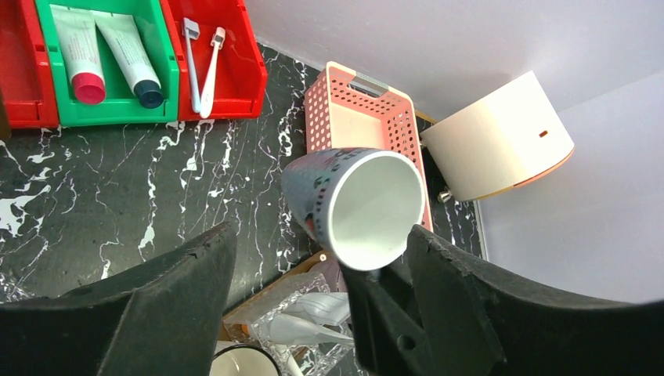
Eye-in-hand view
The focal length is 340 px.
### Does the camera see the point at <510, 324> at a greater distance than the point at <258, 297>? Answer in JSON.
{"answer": false}

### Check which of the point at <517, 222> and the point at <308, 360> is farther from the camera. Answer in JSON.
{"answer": "point at <517, 222>"}

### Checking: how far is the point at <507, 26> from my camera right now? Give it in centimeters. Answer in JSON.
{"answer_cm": 59.3}

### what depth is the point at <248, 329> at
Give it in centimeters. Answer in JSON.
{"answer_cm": 34.0}

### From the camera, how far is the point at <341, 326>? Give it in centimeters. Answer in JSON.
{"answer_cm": 30.1}

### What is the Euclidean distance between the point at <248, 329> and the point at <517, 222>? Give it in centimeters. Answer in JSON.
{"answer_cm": 73.7}

